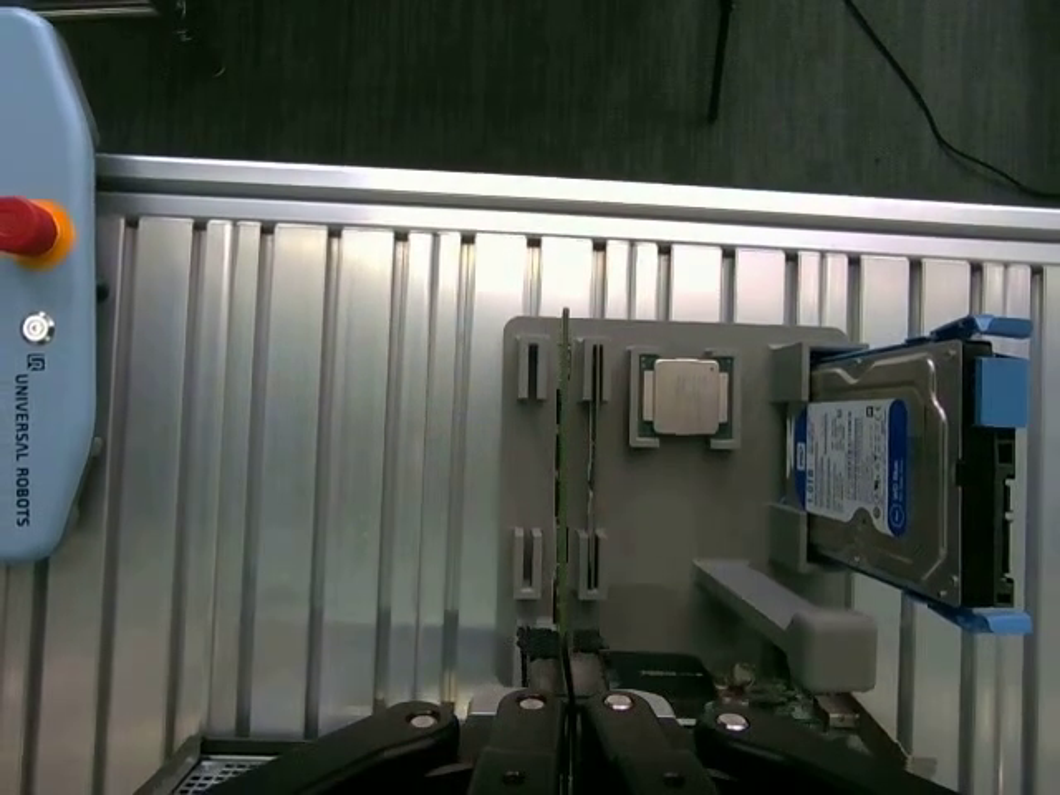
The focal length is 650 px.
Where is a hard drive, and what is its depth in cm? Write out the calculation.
Pixel: (903, 467)
Opposite edges: (897, 587), (909, 345)
Size in the image = sqrt((909 - 897)^2 + (587 - 345)^2) = 242 px
Physical size: about 10.4 cm
Depth = focal length * physical size / size in the image = 650 * 10.4 / 242 = 27.9 cm
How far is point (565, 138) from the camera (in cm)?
124.9
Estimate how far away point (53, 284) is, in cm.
33.8
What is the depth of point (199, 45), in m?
1.154
